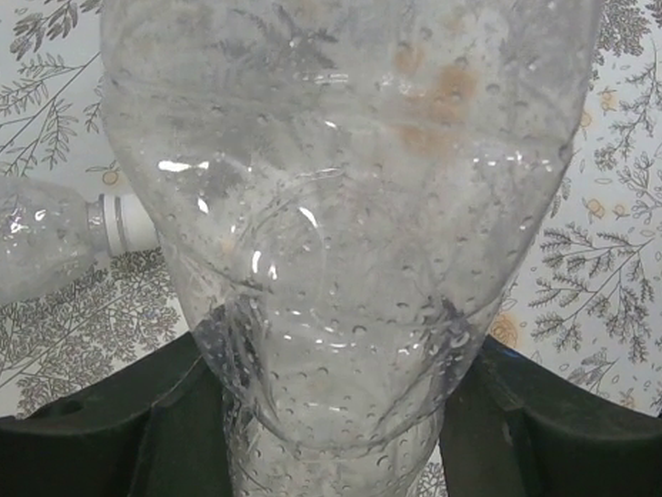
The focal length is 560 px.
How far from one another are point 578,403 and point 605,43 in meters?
0.42

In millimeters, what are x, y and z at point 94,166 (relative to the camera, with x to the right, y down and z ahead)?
(-136, -47, 325)

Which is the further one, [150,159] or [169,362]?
[169,362]

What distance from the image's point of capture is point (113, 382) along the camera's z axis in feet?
0.29

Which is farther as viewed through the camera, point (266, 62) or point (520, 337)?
point (520, 337)

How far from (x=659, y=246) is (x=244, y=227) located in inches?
15.65

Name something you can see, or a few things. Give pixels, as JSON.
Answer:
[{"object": "clear crinkly bottle", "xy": [347, 149]}]

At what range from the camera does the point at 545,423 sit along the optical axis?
2.56 inches

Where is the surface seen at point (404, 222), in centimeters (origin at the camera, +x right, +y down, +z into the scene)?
(0.9, -0.3, 6.5)

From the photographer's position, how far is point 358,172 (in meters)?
0.07

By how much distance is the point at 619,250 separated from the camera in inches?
14.74

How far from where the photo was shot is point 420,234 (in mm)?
65

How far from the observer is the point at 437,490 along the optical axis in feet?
1.03

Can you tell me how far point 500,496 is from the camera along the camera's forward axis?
7.4cm

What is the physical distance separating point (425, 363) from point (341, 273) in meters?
0.02

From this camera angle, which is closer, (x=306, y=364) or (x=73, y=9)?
(x=306, y=364)

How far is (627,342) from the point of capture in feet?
1.18

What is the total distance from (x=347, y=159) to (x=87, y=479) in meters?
0.04
